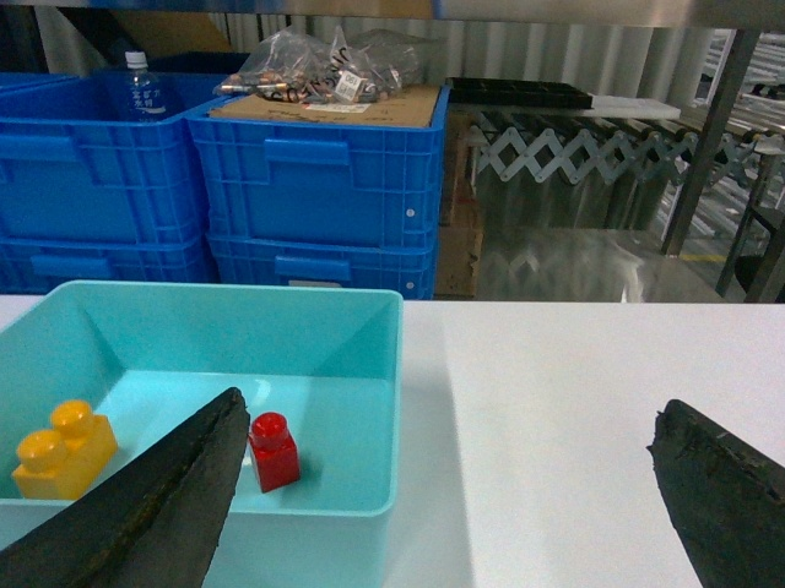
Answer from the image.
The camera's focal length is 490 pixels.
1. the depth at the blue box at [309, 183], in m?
0.622 meters
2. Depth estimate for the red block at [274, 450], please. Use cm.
35.9 centimeters
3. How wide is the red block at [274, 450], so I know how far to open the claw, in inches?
1.2 inches
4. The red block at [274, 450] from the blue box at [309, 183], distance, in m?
0.371 meters
